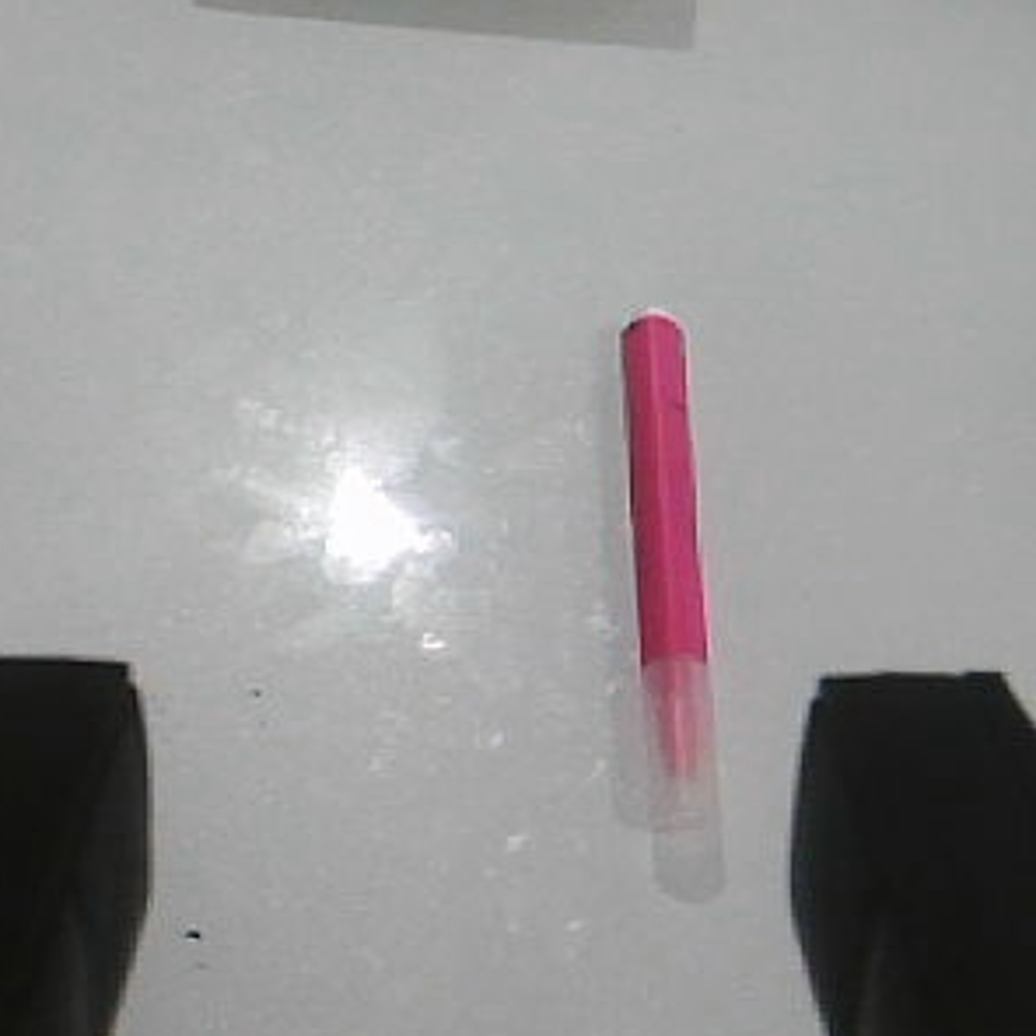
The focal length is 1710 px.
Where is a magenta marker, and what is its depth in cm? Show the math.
Pixel: (656, 362)
Edges: (652, 313), (686, 826)
Size in the image = √((686 − 652)² + (826 − 313)²) = 514 px
Real size ≈ 12.5 cm
Distance = focal length × real size ÷ size in the image = 1710 × 12.5 ÷ 514 = 41.6 cm
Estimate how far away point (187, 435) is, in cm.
42.9
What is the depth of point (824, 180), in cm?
47.1
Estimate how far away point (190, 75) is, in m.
0.498
